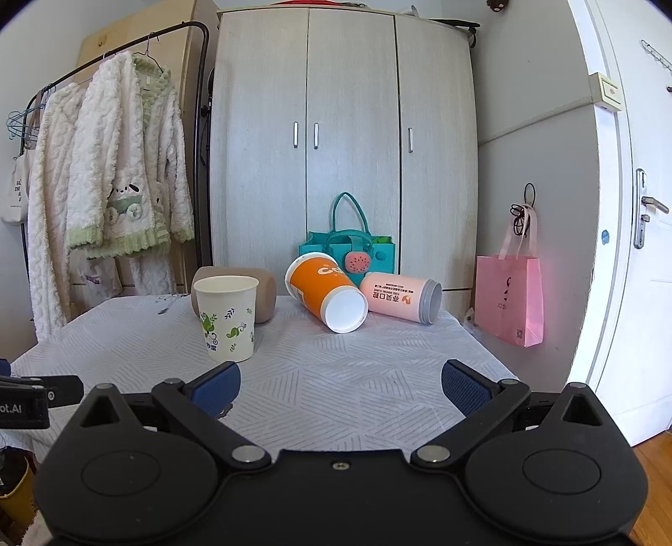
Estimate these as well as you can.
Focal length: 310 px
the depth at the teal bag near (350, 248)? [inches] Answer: 37 inches
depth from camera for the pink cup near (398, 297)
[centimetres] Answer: 42 centimetres
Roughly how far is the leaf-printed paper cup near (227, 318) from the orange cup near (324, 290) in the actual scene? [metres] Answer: 0.14 metres
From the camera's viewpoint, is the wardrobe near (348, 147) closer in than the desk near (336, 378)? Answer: Nope
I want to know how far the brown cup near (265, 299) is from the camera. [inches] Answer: 16 inches
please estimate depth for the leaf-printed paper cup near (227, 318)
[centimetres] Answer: 29 centimetres
